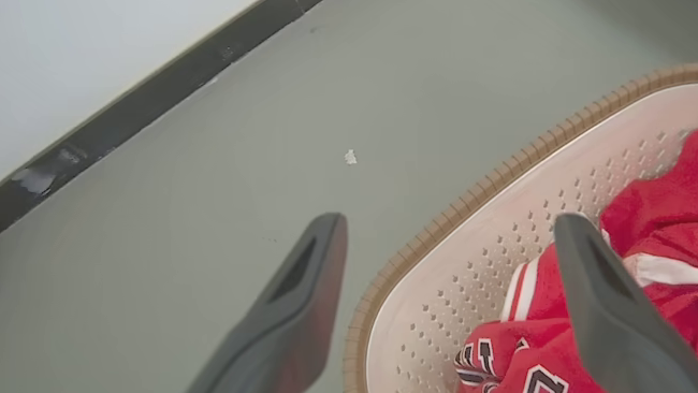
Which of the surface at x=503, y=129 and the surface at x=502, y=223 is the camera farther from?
surface at x=503, y=129
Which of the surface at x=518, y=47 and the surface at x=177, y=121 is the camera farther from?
surface at x=177, y=121
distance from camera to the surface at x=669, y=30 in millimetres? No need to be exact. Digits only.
459
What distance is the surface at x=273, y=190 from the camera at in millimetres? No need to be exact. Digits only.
557
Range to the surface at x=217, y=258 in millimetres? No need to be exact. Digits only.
543
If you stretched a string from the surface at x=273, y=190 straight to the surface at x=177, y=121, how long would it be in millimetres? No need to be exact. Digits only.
183
